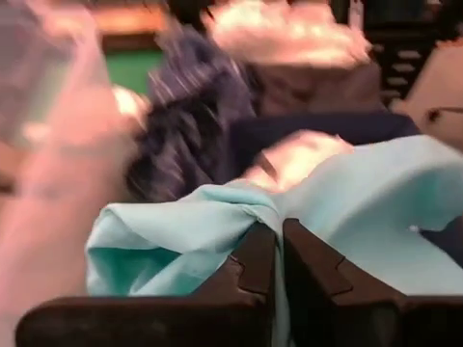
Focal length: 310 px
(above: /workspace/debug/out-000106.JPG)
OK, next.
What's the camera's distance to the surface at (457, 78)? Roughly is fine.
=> approximately 1.80m
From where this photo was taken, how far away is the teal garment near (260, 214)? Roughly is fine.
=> approximately 0.10m
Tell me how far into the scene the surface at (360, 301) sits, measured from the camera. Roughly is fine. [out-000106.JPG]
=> approximately 0.05m
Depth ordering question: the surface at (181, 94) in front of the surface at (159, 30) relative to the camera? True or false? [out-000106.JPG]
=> true
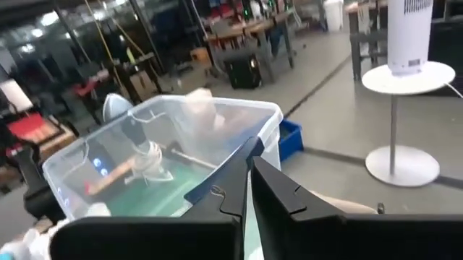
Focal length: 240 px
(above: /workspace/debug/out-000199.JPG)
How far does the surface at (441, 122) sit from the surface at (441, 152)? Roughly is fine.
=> approximately 0.39m
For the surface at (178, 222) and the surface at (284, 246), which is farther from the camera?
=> the surface at (284, 246)
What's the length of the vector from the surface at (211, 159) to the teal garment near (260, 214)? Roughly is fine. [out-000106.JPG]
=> approximately 0.38m
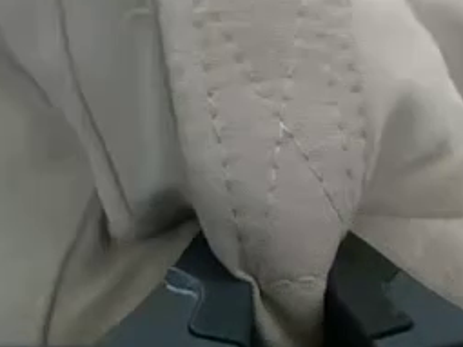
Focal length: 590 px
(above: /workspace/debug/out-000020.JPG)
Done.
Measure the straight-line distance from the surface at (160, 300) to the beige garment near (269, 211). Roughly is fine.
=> approximately 0.02m
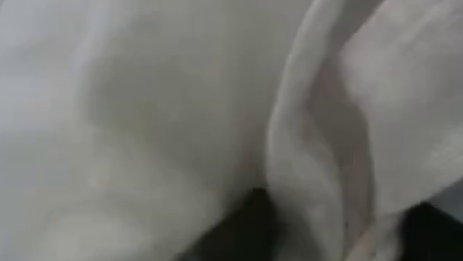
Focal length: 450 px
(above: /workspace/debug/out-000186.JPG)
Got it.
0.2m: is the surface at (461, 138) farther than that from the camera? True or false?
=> false
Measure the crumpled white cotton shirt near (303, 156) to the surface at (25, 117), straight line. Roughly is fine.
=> approximately 0.07m
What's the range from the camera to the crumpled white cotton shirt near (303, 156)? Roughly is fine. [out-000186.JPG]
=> approximately 0.09m
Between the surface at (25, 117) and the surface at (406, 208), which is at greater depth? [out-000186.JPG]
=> the surface at (25, 117)
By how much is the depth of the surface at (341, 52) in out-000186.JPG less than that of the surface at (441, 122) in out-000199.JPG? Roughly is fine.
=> 1.73m
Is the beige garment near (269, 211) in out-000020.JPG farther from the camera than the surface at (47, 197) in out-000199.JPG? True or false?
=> false
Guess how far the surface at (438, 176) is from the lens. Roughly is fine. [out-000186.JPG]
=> approximately 0.08m
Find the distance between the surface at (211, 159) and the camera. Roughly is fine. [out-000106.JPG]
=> approximately 0.48m
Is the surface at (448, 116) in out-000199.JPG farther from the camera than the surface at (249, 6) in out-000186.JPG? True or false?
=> true
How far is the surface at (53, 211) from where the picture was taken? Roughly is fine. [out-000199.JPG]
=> approximately 0.66m
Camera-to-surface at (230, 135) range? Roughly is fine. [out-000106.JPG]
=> approximately 0.47m
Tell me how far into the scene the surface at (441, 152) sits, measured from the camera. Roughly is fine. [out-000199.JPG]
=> approximately 1.58m
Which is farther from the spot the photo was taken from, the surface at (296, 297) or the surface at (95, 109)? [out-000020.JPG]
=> the surface at (95, 109)
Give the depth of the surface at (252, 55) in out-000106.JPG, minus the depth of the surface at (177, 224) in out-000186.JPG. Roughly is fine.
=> 0.56m
